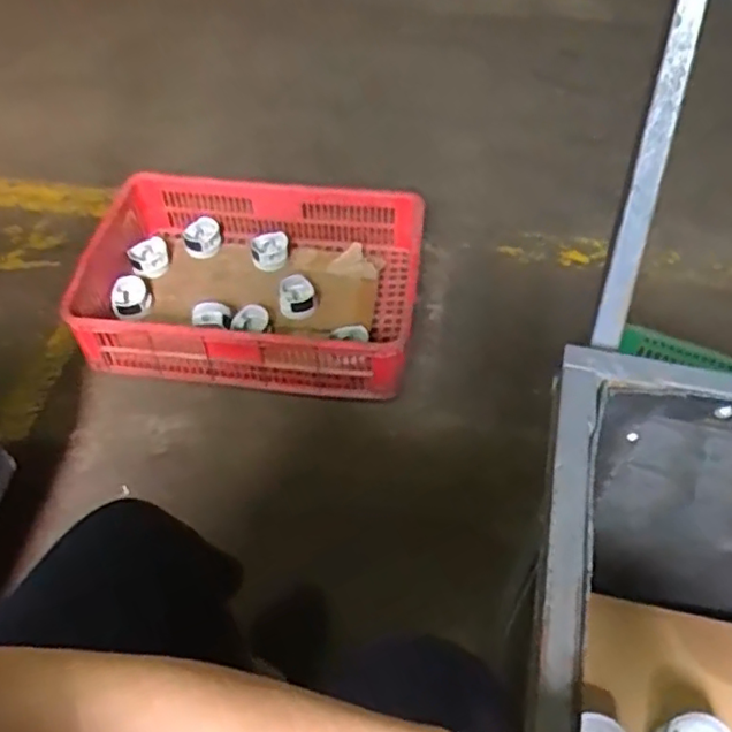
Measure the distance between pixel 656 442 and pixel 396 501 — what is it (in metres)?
0.718

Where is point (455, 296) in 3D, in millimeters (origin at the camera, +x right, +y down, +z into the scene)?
(190, -148, 1537)

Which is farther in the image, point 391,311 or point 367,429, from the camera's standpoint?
point 391,311

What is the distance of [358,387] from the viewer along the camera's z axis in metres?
1.292

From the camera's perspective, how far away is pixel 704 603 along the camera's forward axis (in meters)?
0.758

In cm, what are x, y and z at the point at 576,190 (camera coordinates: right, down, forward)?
(56.1, -46.9, 193.1)

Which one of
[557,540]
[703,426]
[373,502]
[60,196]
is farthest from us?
[60,196]

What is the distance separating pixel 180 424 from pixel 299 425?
0.681 feet

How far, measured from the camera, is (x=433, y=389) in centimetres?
132.7

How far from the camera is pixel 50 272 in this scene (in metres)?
1.464

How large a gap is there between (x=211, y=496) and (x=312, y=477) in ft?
0.571

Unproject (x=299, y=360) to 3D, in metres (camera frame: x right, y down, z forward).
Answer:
(-0.117, -0.009, 1.274)

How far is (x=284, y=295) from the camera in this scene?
1405 millimetres

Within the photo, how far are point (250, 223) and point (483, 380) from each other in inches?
24.23

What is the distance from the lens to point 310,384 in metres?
1.298

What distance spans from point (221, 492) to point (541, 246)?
0.821m

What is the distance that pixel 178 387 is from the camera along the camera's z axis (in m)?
1.288

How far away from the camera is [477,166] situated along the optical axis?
5.425 feet

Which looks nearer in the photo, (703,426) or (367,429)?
(703,426)

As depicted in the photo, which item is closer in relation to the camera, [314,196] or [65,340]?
[65,340]

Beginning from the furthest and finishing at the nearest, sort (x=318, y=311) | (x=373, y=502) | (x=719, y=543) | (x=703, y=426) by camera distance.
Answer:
1. (x=318, y=311)
2. (x=373, y=502)
3. (x=719, y=543)
4. (x=703, y=426)

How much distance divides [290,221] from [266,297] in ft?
0.550

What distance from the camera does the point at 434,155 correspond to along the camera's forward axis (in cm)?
163.8
